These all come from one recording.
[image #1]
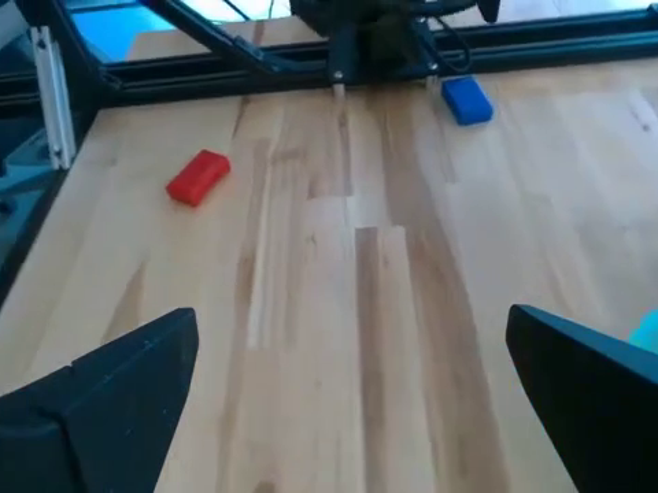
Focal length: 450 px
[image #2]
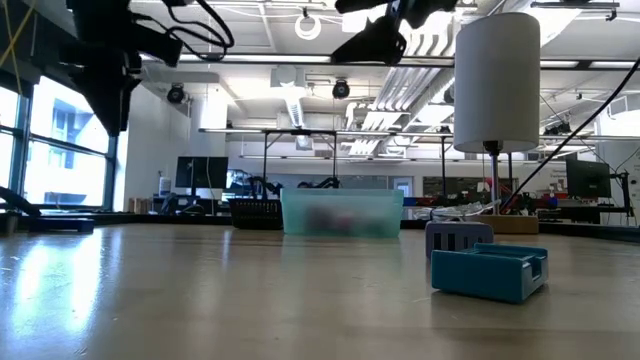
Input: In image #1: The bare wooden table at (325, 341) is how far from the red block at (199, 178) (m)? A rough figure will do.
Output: 0.21 m
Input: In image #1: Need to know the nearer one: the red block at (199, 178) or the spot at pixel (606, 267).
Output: the spot at pixel (606, 267)
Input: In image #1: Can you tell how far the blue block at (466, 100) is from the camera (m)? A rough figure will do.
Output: 0.47 m
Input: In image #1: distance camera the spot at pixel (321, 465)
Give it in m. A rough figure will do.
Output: 0.29 m
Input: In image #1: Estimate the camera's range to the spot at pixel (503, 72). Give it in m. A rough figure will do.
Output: 0.52 m
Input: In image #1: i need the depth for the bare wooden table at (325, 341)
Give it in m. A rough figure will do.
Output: 0.34 m
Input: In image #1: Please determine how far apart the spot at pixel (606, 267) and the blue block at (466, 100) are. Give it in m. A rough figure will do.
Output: 0.22 m
